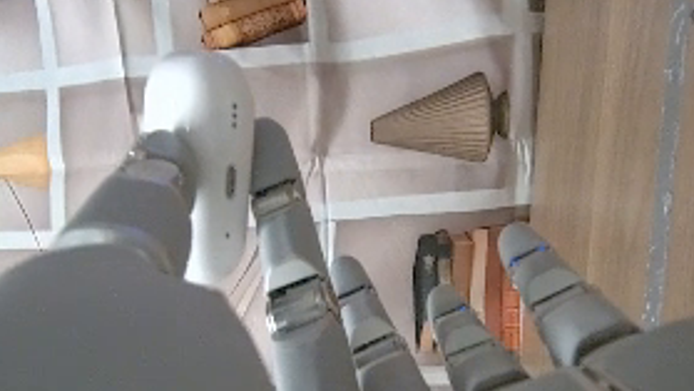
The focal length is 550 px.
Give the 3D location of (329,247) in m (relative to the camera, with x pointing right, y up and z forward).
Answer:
(-0.019, -0.052, 0.574)

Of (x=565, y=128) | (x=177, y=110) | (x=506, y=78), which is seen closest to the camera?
(x=177, y=110)

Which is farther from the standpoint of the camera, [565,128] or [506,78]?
[506,78]

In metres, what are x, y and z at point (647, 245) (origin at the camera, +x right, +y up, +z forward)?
(0.161, -0.026, 0.304)

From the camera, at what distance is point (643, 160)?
0.32 meters

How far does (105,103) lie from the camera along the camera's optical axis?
58.0 centimetres

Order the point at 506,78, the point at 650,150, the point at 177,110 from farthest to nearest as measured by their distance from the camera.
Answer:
the point at 506,78, the point at 650,150, the point at 177,110

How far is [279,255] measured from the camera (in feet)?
0.45

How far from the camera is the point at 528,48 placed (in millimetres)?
547

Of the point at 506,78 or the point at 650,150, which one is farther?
the point at 506,78

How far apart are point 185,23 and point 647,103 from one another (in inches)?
16.75

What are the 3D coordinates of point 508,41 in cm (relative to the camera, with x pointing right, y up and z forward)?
(15.0, 12.9, 54.7)

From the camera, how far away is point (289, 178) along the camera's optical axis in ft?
0.48

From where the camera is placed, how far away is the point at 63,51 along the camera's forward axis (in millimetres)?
589

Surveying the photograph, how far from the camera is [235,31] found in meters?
0.57

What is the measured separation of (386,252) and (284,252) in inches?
17.00

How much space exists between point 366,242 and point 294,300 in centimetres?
43.9

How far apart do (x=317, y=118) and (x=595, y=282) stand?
1.025ft

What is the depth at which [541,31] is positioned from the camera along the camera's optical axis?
0.55 meters

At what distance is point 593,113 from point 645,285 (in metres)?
0.14

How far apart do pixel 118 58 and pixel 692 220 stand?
20.41 inches

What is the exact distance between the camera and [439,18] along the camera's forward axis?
55.9 centimetres
